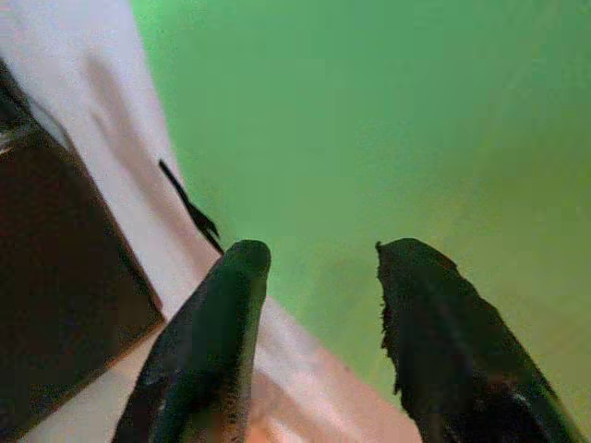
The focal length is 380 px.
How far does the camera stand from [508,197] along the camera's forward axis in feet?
0.270

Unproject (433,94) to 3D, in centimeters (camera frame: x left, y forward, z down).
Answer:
(-3.1, 8.4, -2.8)

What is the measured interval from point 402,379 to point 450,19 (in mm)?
74

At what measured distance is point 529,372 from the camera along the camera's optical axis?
0.200ft

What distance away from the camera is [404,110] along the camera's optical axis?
9.1cm

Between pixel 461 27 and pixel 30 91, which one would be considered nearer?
pixel 461 27

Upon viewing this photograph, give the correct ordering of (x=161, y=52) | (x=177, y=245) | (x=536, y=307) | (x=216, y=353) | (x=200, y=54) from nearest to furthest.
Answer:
1. (x=216, y=353)
2. (x=536, y=307)
3. (x=200, y=54)
4. (x=161, y=52)
5. (x=177, y=245)

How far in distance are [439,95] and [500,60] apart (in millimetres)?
15

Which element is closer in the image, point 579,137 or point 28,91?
point 579,137

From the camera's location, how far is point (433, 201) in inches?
3.87

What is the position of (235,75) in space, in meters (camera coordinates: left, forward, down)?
(0.022, 0.135, -0.052)

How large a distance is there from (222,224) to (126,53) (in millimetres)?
109

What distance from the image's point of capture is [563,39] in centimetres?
6.2

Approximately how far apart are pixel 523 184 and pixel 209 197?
17.7 cm

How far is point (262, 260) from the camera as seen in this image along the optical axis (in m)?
0.092

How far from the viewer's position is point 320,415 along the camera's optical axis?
0.314 m

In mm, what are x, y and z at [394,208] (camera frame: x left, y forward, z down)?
(-30, 111, -3)

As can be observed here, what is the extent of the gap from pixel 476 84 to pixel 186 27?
113 millimetres

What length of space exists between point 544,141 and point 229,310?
0.224 ft

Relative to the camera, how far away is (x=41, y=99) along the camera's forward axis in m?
0.437

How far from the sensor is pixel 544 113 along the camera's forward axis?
70 mm

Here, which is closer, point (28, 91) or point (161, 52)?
point (161, 52)

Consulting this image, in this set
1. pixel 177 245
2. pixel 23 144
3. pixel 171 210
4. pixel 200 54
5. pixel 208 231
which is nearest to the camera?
pixel 200 54
